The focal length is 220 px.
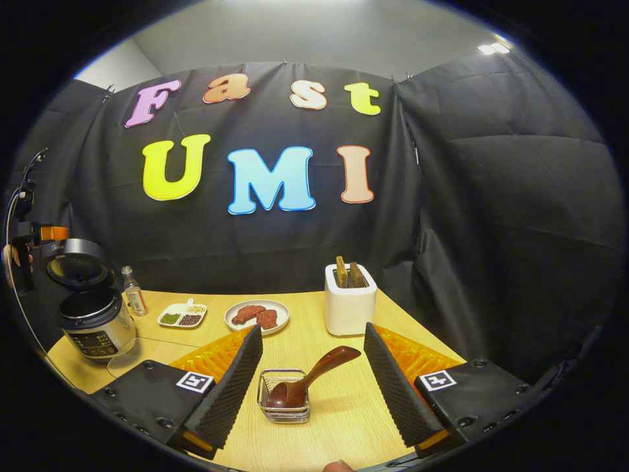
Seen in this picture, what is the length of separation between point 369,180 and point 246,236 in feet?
2.10

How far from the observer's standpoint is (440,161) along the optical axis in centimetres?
77.6

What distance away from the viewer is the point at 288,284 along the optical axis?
2.997ft

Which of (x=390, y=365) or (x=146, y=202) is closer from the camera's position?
(x=390, y=365)

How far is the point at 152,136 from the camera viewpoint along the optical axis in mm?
679

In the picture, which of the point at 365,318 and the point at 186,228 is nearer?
the point at 365,318

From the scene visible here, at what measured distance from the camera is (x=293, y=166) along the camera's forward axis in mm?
869

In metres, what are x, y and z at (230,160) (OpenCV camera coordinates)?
(-0.363, -0.369, 0.802)

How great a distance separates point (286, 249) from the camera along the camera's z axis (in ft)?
2.94

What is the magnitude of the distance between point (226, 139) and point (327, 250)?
0.74 metres

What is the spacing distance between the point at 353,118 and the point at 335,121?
109 mm

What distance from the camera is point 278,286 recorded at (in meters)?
0.90

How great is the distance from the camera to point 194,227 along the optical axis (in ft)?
2.59

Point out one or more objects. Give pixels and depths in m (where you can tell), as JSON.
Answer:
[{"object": "small wire-framed dish", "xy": [284, 414]}, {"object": "wooden table", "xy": [344, 426]}, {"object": "white toaster", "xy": [350, 308], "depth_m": 0.466}, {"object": "small bottle", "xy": [135, 300]}, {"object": "clear round sheet", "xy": [144, 351]}, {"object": "rice cooker", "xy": [97, 323]}]

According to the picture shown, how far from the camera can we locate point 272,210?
0.87 metres

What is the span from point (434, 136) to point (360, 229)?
2.145 feet

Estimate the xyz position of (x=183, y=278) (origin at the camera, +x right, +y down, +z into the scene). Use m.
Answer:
(-0.587, 0.213, 0.793)

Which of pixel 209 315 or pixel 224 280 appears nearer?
pixel 209 315
